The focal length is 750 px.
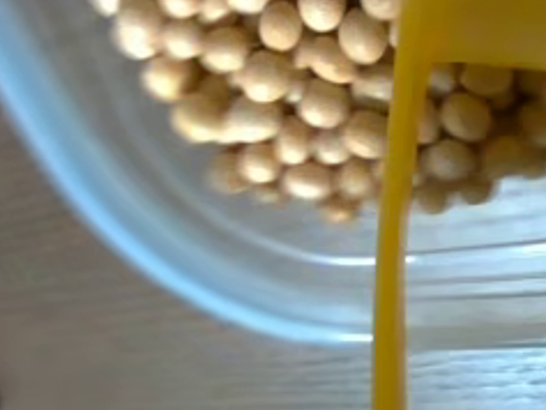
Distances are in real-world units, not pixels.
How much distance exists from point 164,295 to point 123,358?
3.5 cm

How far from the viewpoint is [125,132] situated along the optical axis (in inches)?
4.08

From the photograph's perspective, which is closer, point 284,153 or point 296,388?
point 284,153

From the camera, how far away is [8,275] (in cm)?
23.8

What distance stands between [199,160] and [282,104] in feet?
0.046

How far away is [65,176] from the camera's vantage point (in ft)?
0.334

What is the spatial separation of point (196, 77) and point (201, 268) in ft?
0.085

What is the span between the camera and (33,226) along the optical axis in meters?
0.222

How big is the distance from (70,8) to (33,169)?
0.391 feet

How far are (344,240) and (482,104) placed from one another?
2.7cm

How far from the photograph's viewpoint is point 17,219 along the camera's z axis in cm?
22.3

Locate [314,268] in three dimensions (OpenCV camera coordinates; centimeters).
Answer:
(0.6, 0.9, 10.6)

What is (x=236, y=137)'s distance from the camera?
0.344 ft

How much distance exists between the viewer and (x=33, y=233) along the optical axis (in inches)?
8.82

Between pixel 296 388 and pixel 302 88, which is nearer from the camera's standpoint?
pixel 302 88

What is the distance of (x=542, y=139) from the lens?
0.310 ft

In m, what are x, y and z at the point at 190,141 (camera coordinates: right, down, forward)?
(-0.011, -0.009, 0.106)

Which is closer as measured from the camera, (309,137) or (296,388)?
(309,137)

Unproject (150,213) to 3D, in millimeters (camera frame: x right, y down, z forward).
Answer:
(-16, 1, 105)

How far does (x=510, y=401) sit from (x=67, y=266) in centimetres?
13.3

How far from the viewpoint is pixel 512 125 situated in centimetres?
9.7
